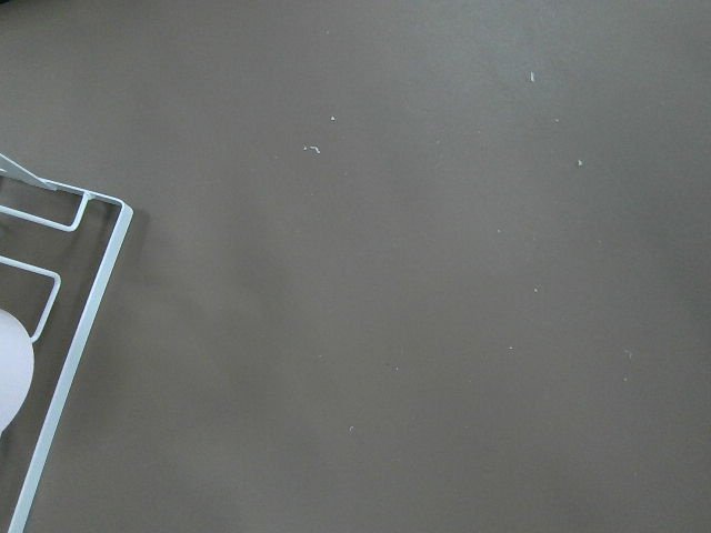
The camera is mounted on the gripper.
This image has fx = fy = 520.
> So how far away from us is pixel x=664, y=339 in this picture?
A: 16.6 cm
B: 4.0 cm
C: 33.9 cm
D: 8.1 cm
C: 33.9 cm
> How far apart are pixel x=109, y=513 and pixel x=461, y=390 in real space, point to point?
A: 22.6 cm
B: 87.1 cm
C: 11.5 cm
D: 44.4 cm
A: 22.6 cm
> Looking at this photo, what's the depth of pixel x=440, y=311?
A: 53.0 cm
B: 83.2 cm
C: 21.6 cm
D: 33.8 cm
D: 33.8 cm
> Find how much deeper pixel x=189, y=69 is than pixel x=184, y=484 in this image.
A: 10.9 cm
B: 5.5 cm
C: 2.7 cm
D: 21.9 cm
B: 5.5 cm
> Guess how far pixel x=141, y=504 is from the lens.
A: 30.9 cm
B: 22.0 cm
A: 30.9 cm
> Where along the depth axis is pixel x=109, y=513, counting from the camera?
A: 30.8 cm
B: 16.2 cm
A: 30.8 cm
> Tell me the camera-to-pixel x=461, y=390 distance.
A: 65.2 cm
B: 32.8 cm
B: 32.8 cm
